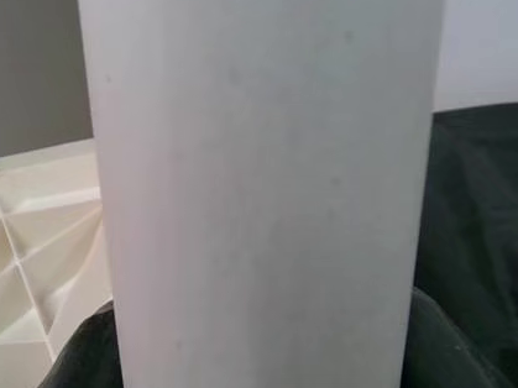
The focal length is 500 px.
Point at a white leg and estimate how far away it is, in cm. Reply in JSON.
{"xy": [263, 95], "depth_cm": 5.0}
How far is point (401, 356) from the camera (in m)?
0.06
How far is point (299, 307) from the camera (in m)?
0.05
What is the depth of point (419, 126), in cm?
5.6
